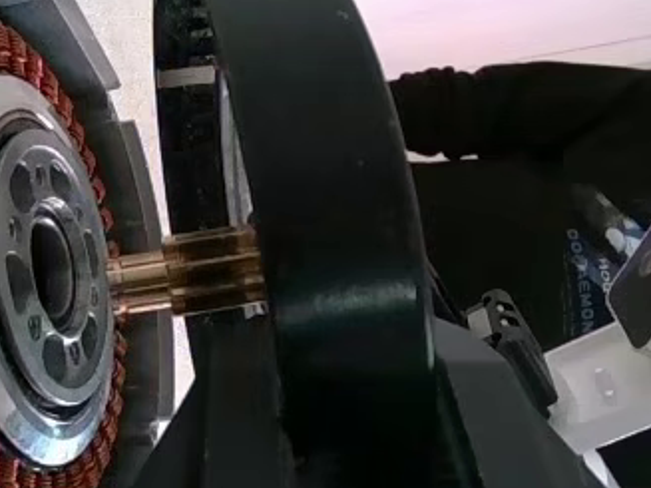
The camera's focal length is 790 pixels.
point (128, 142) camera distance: 15 centimetres.
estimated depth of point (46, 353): 10 centimetres.
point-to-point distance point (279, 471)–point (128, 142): 10 centimetres.
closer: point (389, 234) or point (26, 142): Point (389, 234).
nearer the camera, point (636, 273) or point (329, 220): Point (329, 220).
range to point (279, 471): 6 centimetres.
